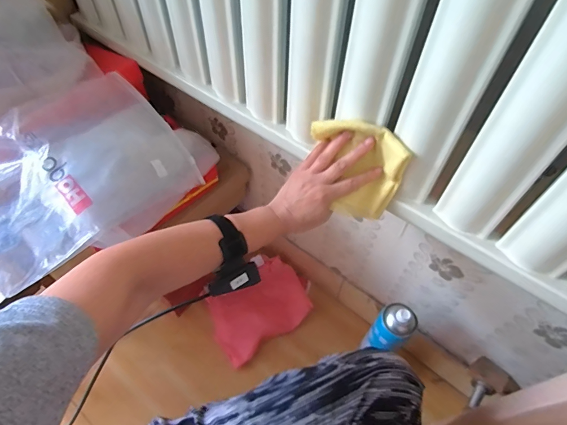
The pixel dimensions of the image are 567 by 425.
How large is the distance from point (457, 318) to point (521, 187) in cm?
41.1

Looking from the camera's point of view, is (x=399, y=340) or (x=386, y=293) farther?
(x=386, y=293)

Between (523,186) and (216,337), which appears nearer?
(523,186)

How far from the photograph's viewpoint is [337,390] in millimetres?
460

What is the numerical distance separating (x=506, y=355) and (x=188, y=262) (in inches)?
24.82

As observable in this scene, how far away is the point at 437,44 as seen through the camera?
1.204 feet

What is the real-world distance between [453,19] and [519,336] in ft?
1.813

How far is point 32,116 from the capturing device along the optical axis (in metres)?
0.619

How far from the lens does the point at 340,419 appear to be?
17.74 inches

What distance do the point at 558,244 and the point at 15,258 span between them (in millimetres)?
694

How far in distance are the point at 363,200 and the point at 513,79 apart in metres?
0.219

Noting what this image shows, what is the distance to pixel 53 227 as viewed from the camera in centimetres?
55.1

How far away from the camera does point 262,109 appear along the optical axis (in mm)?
600

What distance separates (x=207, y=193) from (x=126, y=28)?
0.361 meters

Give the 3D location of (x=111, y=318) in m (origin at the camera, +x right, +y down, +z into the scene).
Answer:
(-0.156, 0.096, 0.332)

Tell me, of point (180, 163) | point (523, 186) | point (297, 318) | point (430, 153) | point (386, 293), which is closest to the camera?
point (523, 186)

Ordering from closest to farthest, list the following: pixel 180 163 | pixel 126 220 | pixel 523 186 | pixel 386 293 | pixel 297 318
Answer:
pixel 523 186, pixel 126 220, pixel 180 163, pixel 386 293, pixel 297 318

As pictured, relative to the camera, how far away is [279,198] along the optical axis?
52.4 cm

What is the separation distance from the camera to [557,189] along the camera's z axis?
0.386 metres

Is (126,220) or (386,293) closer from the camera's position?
(126,220)

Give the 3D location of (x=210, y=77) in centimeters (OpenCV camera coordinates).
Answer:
(-12.9, -23.6, 65.2)

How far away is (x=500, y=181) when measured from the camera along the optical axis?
40.9 cm

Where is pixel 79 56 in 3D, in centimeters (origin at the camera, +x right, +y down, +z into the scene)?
(-39.6, -30.3, 70.9)
